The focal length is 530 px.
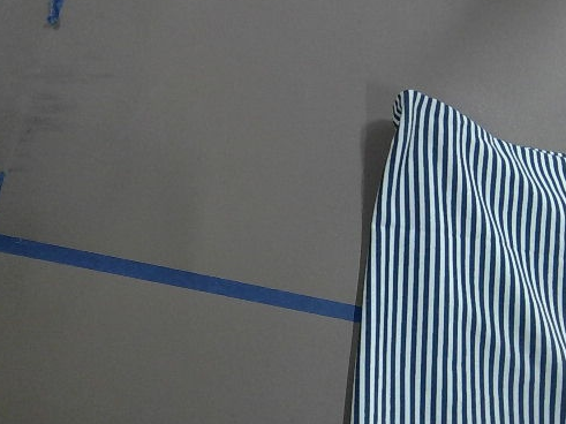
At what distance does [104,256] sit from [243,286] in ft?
0.280

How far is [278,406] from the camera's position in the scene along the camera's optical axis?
30.9 centimetres

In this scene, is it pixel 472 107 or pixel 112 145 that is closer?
pixel 112 145

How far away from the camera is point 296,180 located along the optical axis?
34.8 centimetres

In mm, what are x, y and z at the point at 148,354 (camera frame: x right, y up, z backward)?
(-78, -82, -305)

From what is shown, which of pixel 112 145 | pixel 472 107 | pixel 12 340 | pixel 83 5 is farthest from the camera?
pixel 472 107

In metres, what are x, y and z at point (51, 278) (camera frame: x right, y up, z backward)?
(-0.135, -0.039, -0.307)

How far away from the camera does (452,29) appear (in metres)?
0.399

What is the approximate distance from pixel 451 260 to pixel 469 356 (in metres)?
0.059

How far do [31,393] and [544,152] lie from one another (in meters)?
0.363

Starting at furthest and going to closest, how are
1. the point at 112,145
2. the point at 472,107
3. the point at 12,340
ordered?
the point at 472,107
the point at 112,145
the point at 12,340

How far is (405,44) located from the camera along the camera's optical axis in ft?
1.277

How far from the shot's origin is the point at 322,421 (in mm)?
310

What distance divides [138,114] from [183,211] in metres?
0.071

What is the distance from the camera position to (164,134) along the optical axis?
1.121 ft

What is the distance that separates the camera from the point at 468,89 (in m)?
0.388

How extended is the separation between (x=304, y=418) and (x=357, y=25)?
0.268 m

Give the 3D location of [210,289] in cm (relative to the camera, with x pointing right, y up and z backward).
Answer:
(-4.4, -4.7, -32.0)

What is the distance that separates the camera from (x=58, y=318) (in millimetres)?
302

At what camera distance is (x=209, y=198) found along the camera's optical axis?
0.335 meters

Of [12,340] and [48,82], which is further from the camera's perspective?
[48,82]

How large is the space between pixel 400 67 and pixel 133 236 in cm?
21.9

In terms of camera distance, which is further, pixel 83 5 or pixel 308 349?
pixel 83 5
